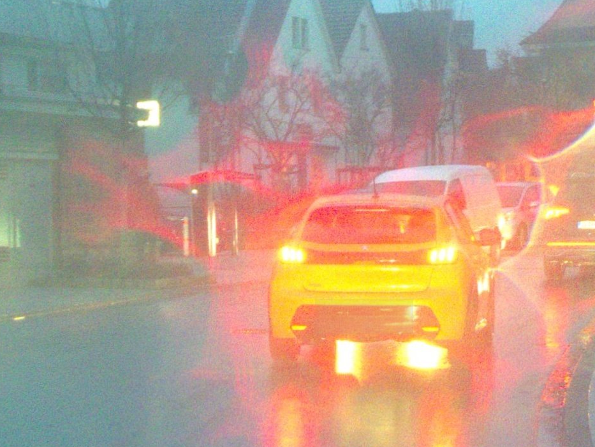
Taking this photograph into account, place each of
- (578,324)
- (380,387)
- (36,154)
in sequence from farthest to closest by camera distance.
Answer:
(36,154) → (578,324) → (380,387)

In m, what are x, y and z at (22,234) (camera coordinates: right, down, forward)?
(-4.83, 0.18, 38.16)

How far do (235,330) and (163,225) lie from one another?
2127 centimetres

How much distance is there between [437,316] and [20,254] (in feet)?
70.3

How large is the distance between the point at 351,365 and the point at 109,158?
2329cm

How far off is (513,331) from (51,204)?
22060mm

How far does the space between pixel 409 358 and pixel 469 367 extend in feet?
1.56

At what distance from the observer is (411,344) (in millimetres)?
17367

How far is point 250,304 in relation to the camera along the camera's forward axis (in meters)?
17.4

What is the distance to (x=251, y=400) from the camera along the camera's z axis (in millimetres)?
17428

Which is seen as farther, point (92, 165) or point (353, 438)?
point (92, 165)

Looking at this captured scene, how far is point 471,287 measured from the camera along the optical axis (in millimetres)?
17510

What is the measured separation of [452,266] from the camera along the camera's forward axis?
1751 centimetres

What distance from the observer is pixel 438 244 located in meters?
17.5

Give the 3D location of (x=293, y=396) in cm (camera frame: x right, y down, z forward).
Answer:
(-3, 136, 1741)

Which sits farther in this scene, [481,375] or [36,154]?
[36,154]

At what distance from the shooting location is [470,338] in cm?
1747

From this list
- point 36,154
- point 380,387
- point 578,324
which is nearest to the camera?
point 380,387

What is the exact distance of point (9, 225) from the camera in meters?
37.5

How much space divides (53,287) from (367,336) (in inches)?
642

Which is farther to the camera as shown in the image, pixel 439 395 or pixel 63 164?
pixel 63 164

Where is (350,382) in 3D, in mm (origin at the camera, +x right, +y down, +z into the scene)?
(423, 1254, 17430)

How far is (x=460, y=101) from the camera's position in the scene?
4728 cm
